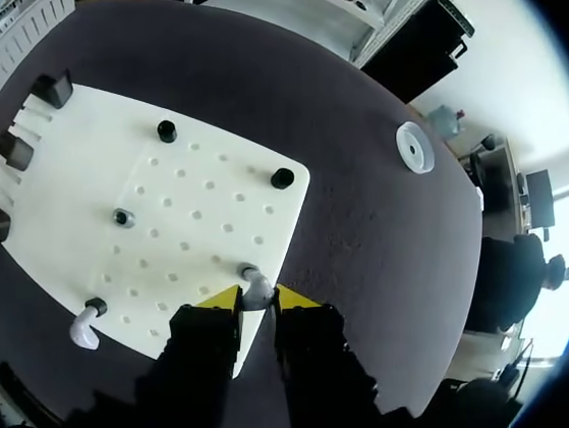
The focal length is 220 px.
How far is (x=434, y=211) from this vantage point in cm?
21.6

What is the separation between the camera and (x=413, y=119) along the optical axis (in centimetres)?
23.5

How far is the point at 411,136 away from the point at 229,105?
212 millimetres

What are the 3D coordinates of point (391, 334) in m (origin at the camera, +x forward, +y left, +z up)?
(0.169, -0.108, -0.118)

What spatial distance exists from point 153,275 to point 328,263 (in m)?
0.12

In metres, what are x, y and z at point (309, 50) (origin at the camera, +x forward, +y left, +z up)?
(0.189, -0.033, 0.182)

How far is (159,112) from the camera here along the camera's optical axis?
0.12 metres

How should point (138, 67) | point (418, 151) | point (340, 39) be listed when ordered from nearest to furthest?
point (138, 67) → point (418, 151) → point (340, 39)

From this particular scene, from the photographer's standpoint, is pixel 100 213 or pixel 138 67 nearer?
pixel 100 213

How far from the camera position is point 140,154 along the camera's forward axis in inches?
4.45

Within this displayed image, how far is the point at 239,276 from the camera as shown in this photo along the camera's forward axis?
4.93 inches

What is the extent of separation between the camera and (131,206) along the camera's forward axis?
10.8 cm

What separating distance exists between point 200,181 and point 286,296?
0.08m

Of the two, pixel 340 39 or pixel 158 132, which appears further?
pixel 340 39

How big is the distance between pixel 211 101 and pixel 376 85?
203 mm

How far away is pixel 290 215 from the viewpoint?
14.3 cm

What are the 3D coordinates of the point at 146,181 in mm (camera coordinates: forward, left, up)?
(113, 85, 20)

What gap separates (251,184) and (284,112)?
0.07m

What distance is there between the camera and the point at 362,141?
0.19 metres

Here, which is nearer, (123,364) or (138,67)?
(123,364)

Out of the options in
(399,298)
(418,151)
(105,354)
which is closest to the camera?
(105,354)

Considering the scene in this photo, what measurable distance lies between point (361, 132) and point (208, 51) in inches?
6.48

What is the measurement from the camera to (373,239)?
0.564 feet
